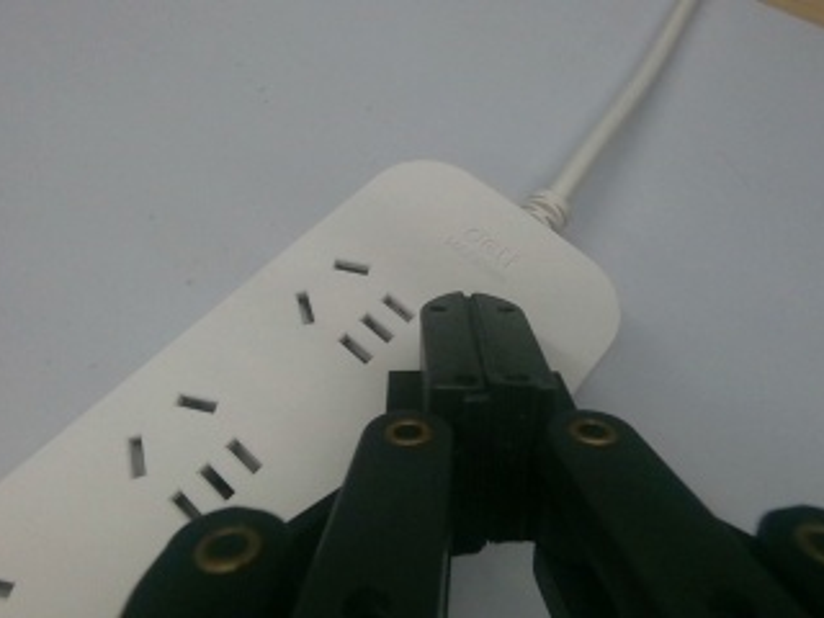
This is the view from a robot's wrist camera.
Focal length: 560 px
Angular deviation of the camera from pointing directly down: 27 deg
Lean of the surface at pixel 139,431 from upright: 88 deg
